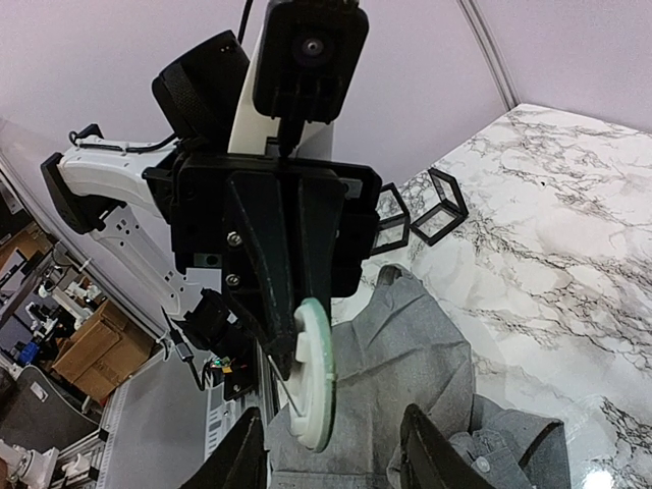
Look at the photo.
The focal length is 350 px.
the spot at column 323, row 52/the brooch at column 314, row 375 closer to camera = brooch at column 314, row 375
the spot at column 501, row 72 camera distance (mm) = 657
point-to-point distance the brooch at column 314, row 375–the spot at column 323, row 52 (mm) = 103
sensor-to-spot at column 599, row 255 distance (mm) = 315
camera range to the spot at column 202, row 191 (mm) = 141
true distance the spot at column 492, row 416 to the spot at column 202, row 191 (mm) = 279
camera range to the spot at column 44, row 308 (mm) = 2666
